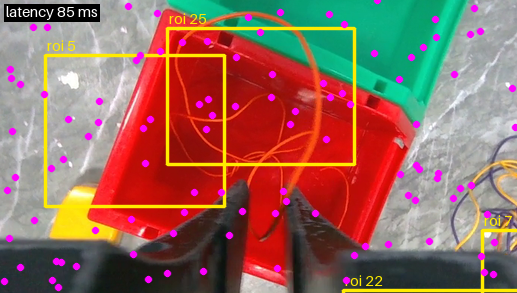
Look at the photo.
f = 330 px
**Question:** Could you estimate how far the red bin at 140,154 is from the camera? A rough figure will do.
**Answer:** 194 millimetres

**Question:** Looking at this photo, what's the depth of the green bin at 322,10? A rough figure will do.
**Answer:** 252 millimetres

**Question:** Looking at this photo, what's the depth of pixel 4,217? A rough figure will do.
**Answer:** 252 millimetres

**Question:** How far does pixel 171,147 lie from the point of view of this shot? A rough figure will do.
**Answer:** 250 millimetres

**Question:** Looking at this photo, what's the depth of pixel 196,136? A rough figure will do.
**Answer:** 252 millimetres

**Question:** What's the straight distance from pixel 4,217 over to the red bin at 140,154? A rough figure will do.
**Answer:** 142 millimetres

